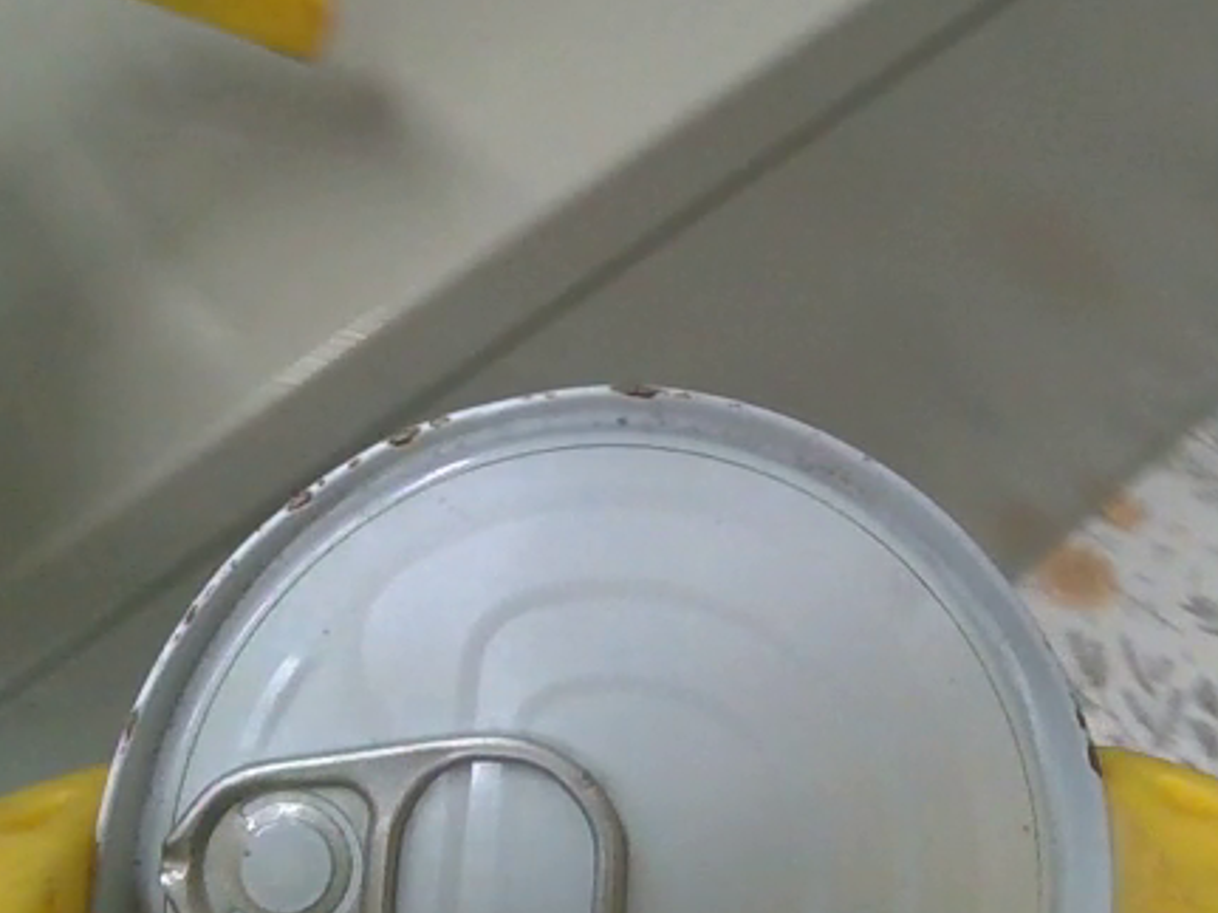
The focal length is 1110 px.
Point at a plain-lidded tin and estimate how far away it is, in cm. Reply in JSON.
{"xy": [603, 733], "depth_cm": 8.4}
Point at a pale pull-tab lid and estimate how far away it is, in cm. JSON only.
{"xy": [284, 860], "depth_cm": 8.1}
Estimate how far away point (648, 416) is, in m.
0.087
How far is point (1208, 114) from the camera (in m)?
0.280
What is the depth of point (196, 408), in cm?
15.6
